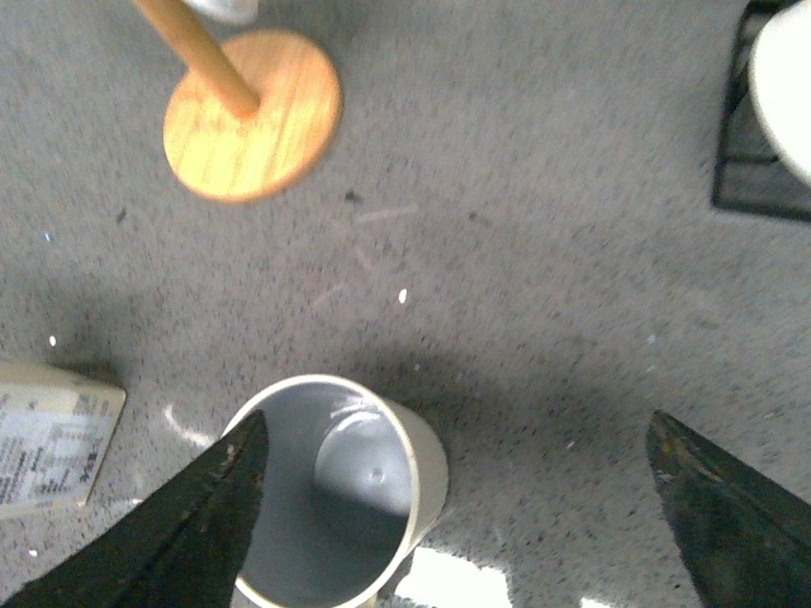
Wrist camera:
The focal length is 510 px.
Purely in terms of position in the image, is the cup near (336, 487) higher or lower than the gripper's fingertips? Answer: The cup near (336, 487) is lower in the image.
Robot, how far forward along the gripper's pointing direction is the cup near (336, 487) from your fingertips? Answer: About 10.6 cm.
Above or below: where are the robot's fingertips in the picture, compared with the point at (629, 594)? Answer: In the picture, the robot's fingertips are above the point at (629, 594).
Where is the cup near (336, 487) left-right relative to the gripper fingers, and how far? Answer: 4.5 cm to the left or so.
